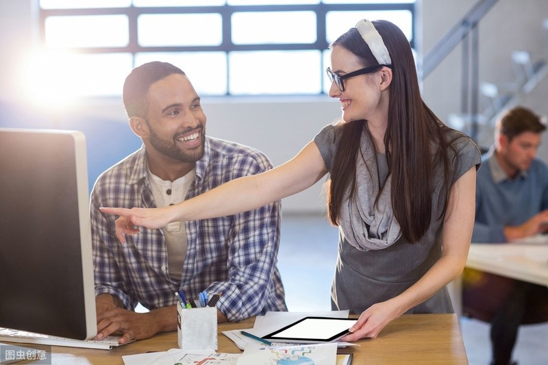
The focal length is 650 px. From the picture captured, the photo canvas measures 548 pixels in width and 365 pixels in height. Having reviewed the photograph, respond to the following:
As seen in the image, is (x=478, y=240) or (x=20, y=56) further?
(x=20, y=56)

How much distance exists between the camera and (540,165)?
10.9ft

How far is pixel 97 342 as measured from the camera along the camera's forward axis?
1409 mm

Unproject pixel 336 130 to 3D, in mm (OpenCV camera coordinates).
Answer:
(169, -140, 1756)

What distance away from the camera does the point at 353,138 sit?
1.71 metres

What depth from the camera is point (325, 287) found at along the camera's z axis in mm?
4695

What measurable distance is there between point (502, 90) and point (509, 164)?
402cm

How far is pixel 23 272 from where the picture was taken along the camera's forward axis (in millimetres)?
1152

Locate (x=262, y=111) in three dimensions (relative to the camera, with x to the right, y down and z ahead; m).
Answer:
(-0.13, -0.83, 7.64)

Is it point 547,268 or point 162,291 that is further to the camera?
point 547,268

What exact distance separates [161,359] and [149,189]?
2.25 ft

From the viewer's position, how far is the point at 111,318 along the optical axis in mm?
1466

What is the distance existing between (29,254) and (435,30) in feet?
22.8

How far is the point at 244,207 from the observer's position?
5.42ft

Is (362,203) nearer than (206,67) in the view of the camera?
Yes

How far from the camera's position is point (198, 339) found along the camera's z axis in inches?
52.6

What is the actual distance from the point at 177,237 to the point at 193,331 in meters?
0.56

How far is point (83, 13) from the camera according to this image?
781cm

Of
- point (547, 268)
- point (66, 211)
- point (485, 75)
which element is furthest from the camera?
point (485, 75)

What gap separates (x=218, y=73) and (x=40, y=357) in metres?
6.73

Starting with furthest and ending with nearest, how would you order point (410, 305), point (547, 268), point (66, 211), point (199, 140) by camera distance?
1. point (547, 268)
2. point (199, 140)
3. point (410, 305)
4. point (66, 211)

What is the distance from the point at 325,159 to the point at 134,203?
570mm

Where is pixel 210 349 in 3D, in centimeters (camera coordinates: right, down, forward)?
(-13, 34, 134)
